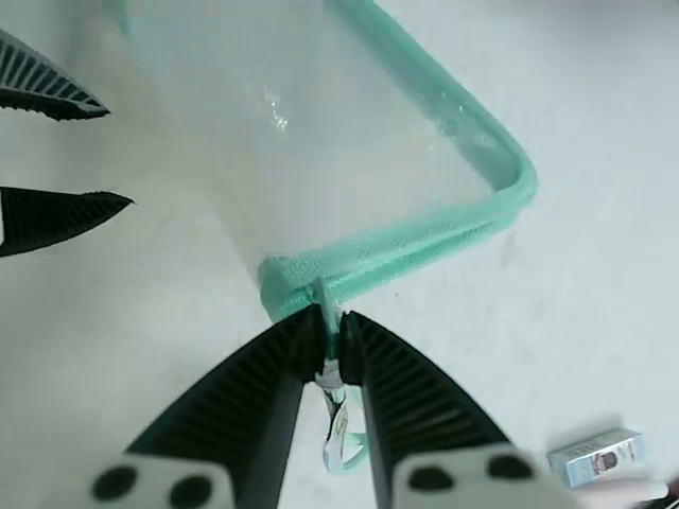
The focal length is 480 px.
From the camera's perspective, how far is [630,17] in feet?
1.126

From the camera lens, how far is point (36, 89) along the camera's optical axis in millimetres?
175

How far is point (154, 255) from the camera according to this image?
0.848ft

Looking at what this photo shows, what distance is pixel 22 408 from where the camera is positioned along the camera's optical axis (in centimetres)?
23.9

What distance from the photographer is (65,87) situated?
0.612 feet

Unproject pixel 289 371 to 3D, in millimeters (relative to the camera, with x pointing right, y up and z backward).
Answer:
(-14, -27, -109)

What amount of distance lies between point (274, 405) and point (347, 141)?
22.2cm

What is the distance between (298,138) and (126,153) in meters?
0.095

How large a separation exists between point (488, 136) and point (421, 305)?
0.392ft

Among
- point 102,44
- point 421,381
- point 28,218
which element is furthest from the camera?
point 102,44

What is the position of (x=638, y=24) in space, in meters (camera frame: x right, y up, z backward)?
(0.209, 0.166, -0.345)

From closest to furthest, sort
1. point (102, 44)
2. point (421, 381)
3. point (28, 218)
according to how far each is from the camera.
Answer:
point (421, 381) → point (28, 218) → point (102, 44)

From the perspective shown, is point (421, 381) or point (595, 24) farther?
point (595, 24)

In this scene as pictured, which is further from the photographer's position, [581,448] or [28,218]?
[581,448]

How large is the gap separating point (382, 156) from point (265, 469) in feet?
0.775

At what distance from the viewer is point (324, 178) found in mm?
288

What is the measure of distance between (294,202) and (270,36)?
9.9cm

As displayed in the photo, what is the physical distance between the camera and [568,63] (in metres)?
0.328

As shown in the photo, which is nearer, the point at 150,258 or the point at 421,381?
the point at 421,381

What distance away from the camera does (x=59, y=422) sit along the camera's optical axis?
9.49 inches

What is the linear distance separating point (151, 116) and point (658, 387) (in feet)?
1.216

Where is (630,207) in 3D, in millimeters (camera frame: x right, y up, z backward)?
(197, 33, -336)

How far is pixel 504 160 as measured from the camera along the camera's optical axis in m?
0.313
